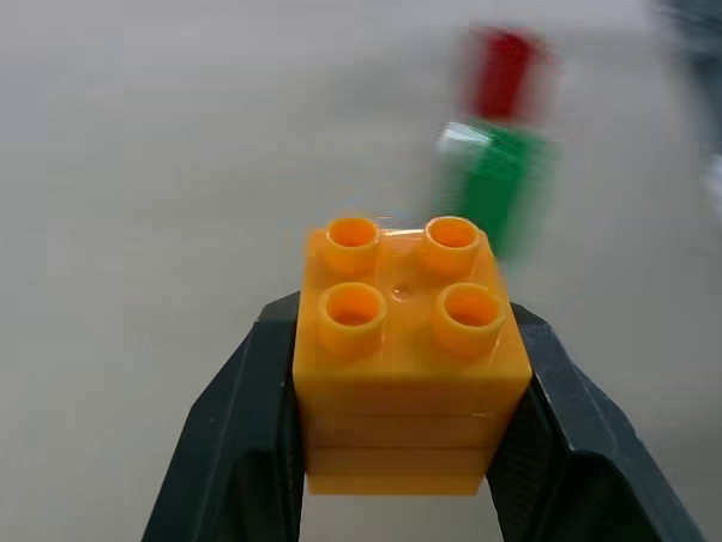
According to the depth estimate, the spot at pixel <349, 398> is 67 millimetres from the camera.
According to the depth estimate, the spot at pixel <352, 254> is 76 millimetres from the camera.
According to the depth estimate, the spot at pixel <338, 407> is 68 millimetres from the camera.
